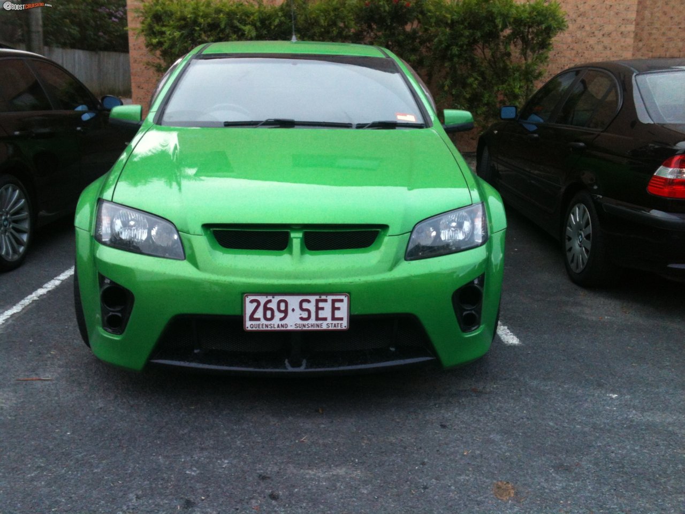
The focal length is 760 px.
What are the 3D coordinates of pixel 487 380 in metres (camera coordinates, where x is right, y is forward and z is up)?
(0.68, 3.57, -0.58)

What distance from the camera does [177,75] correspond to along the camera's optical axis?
4.39 metres

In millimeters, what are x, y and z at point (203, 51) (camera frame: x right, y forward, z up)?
(-866, 4730, 1275)

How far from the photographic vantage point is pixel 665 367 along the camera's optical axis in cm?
382

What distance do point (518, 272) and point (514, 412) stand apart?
245 centimetres

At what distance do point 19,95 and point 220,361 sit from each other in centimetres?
347

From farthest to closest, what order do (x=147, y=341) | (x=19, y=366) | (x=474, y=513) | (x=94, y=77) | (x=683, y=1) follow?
(x=94, y=77) > (x=683, y=1) > (x=19, y=366) > (x=147, y=341) > (x=474, y=513)

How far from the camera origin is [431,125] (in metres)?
4.12

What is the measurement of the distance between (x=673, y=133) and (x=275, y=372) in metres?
2.74

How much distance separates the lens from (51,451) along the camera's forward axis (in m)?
2.82

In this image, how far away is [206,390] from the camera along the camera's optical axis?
133 inches

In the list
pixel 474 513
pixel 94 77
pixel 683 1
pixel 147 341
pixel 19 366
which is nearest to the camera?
pixel 474 513

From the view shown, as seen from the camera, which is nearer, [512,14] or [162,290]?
[162,290]

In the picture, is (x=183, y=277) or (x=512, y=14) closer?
(x=183, y=277)

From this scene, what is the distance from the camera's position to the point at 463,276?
3072 mm

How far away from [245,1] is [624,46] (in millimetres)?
5325

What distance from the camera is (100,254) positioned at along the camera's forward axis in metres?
3.06

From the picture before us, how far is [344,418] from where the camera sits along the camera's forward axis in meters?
3.14

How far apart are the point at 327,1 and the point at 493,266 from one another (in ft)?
25.3

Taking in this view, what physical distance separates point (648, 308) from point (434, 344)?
229 cm

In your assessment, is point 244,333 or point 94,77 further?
point 94,77

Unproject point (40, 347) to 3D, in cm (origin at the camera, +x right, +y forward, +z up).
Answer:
(-154, 388, -46)

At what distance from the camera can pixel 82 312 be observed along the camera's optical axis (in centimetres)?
330
